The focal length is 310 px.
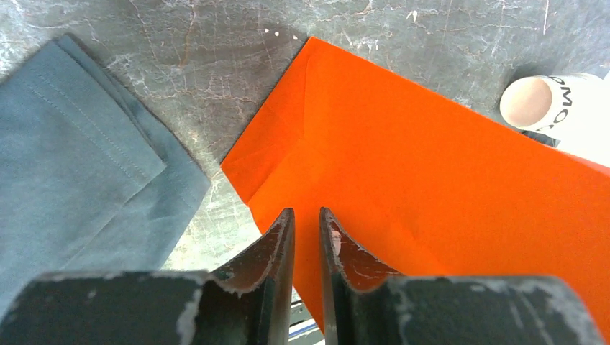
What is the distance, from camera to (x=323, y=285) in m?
0.12

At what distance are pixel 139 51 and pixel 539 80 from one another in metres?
0.41

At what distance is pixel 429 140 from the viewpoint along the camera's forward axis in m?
0.13

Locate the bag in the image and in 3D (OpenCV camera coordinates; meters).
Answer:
(72, 158), at (-0.117, -0.007, 0.152)

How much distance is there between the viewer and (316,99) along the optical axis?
17.9 cm

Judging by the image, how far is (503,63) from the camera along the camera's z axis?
14.21 inches

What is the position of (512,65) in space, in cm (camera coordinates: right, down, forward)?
(24.5, -13.2, 37.3)

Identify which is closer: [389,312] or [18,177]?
[389,312]

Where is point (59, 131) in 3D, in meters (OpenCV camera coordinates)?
(-0.116, -0.020, 0.142)

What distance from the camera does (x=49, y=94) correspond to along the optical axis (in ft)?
0.45

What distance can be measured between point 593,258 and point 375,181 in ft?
0.25

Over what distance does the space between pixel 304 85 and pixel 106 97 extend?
106mm

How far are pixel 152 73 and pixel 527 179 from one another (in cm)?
18.1

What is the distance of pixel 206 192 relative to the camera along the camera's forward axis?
218 mm

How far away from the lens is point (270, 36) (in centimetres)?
19.4

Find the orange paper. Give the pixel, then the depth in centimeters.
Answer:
[431,180], 12.4 centimeters

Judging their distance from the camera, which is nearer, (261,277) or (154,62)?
(261,277)

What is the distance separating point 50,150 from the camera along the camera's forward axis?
14.2cm

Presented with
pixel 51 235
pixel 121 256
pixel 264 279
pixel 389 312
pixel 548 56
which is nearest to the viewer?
pixel 389 312
